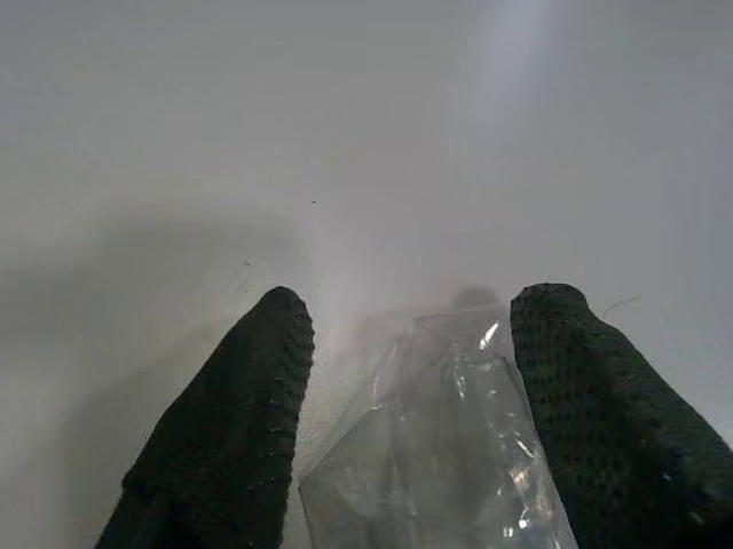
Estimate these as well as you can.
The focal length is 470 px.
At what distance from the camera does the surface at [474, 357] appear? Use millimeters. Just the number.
109
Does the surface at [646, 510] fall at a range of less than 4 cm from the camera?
no
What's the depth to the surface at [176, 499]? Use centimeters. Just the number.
5.4
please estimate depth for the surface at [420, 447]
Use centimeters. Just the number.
9.8
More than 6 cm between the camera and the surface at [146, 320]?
yes
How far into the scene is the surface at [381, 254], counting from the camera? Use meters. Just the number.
0.124
